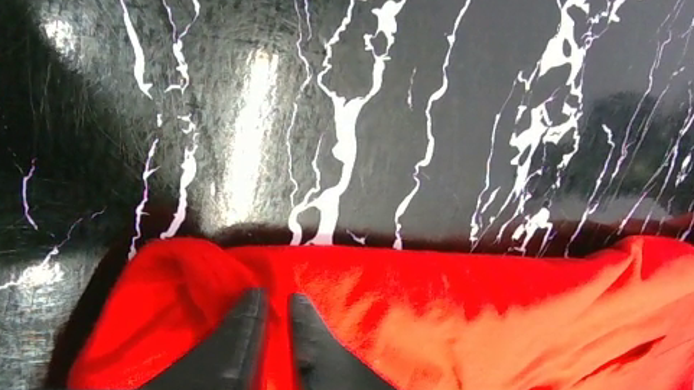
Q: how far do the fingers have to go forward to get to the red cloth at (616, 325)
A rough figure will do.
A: ~4 inches
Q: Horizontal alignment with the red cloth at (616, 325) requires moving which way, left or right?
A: right
